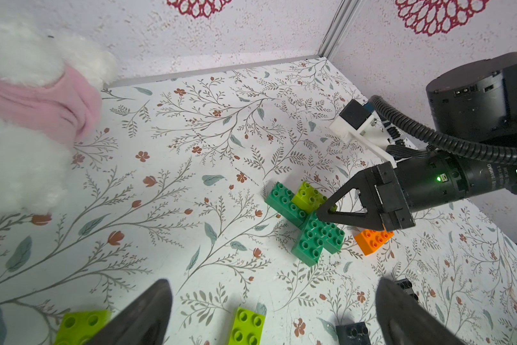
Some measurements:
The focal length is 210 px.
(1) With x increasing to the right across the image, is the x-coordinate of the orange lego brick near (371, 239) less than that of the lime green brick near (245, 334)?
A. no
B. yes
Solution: A.
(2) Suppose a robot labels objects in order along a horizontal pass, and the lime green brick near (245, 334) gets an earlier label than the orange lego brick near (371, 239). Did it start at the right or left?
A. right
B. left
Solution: B.
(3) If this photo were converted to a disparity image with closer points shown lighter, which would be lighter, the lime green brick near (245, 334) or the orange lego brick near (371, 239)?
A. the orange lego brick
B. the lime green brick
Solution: B.
